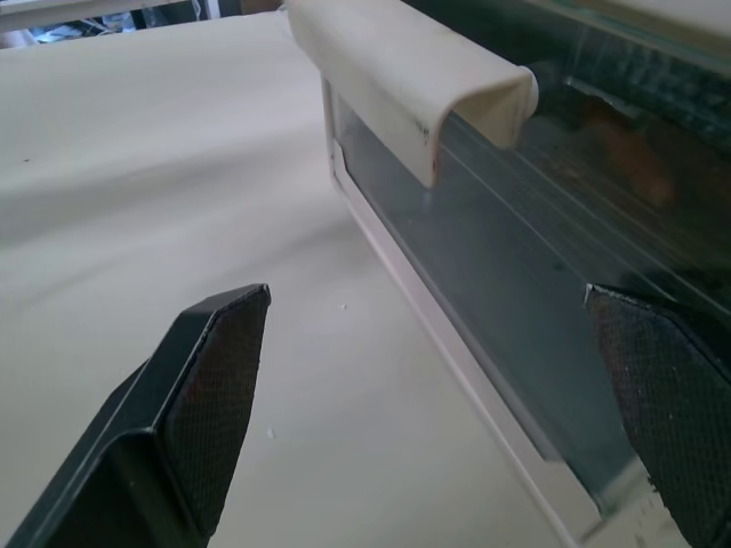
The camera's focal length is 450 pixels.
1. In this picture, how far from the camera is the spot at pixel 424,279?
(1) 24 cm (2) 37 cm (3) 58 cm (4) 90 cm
(1)
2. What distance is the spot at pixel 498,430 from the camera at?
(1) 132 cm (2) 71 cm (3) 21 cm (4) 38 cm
(3)
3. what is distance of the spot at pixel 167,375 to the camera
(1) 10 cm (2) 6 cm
(2)
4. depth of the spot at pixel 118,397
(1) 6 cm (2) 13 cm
(1)
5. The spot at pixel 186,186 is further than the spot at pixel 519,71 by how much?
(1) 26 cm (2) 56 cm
(1)
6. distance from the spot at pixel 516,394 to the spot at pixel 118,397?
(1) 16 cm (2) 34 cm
(1)
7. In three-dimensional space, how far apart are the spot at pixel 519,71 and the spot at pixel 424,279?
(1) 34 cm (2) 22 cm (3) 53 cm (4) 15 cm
(4)
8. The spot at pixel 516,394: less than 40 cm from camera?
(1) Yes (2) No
(1)
